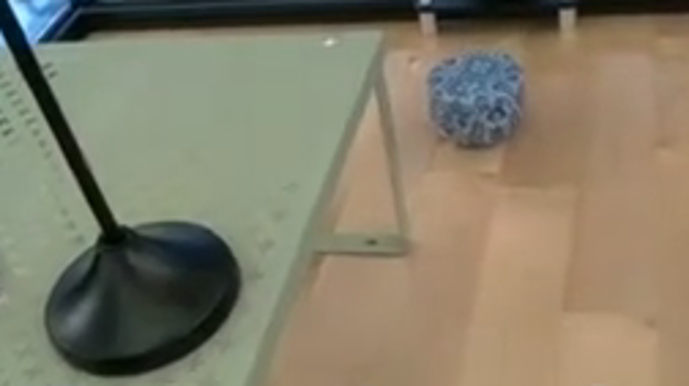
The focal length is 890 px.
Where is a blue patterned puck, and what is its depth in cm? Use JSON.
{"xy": [477, 78], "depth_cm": 57.0}
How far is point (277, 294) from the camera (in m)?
0.31
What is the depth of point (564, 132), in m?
0.58
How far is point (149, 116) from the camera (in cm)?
40.7
